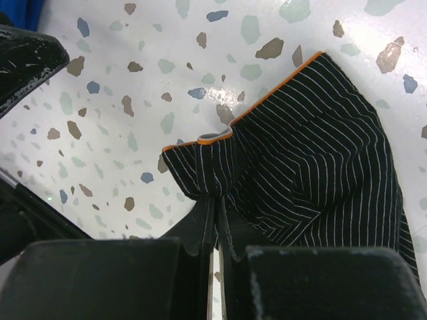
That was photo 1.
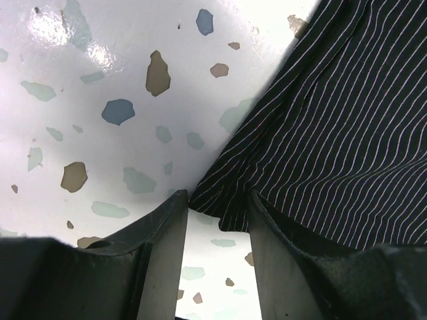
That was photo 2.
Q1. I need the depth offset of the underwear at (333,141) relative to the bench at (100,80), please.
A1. 0.8 inches.

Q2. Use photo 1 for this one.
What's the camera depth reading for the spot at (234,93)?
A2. Depth: 8.0 inches.

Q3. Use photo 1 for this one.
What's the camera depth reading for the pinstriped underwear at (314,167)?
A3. It's about 7.2 inches away.

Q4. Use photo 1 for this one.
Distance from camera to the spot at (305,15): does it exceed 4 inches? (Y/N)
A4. Y

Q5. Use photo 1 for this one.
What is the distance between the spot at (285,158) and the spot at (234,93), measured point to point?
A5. Close to 2.5 inches.

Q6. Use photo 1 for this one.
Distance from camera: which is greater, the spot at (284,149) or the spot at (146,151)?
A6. The farther one is the spot at (146,151).

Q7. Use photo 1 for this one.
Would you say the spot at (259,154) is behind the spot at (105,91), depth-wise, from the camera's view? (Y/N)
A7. N

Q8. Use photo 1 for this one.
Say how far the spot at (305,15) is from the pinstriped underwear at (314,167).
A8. Estimated: 3.9 inches.

